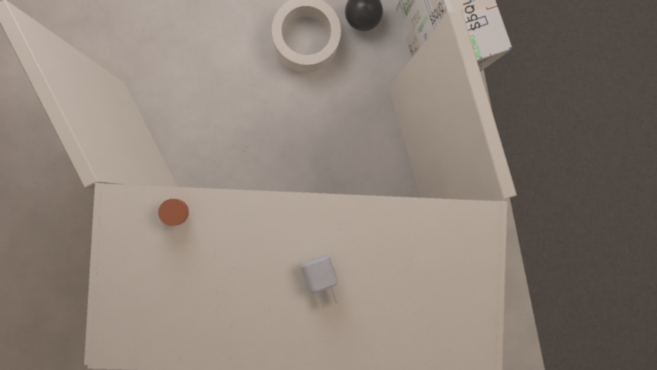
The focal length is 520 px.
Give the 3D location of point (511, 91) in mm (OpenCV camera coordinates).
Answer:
(540, -276, 1544)

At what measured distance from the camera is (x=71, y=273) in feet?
2.65

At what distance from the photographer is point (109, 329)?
48.0 cm

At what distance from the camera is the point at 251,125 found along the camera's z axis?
0.83m

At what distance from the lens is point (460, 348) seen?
499 mm

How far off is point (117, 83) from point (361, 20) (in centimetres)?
37.7

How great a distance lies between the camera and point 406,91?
743 millimetres

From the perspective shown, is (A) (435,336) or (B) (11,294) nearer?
(A) (435,336)

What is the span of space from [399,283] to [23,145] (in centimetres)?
64.5

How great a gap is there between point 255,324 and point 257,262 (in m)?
0.06

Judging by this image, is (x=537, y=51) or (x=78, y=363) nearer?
(x=78, y=363)

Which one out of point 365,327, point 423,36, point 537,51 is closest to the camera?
point 365,327

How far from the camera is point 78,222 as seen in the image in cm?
81.2

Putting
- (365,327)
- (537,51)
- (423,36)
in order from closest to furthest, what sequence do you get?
(365,327)
(423,36)
(537,51)

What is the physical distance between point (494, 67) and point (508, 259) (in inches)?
33.84

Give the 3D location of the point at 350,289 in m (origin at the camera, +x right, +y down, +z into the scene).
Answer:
(0.020, 0.099, 0.495)

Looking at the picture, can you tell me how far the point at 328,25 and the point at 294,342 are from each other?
0.51m

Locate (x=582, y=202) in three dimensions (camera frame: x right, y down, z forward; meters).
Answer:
(0.751, 0.051, 1.545)

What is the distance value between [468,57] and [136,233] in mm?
358

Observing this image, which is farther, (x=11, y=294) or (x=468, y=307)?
(x=11, y=294)

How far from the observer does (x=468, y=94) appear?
1.699 ft

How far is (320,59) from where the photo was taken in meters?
0.80

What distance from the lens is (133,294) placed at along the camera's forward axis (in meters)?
0.48
